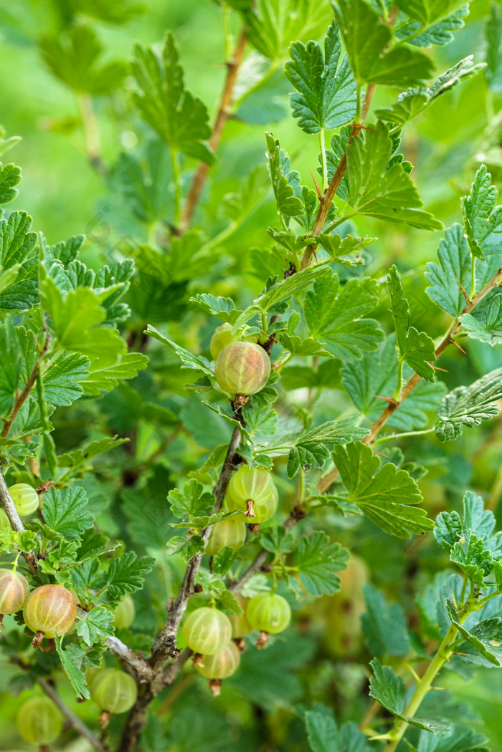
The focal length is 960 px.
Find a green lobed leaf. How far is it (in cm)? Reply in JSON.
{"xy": [170, 101], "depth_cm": 37.8}
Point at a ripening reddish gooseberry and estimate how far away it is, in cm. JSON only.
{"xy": [49, 611], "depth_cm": 25.9}
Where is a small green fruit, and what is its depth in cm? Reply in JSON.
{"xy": [252, 493], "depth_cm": 27.4}
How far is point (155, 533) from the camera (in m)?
0.349
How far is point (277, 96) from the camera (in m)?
0.442
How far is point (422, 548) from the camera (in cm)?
48.0
